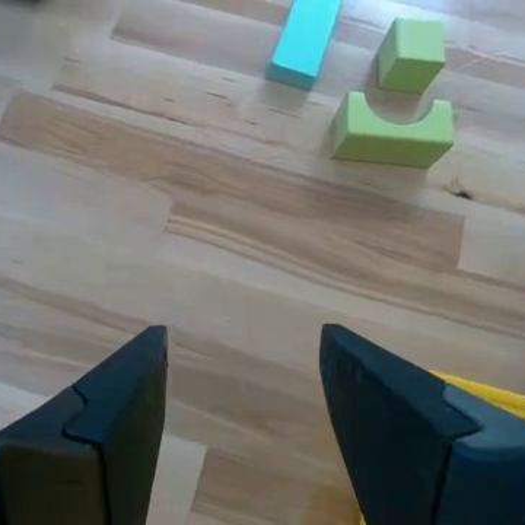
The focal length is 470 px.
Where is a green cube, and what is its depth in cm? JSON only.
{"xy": [410, 56], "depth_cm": 27.9}
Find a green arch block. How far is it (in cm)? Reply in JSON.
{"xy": [372, 139], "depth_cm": 26.9}
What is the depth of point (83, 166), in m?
0.289
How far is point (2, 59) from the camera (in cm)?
30.8
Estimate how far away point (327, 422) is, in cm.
25.2
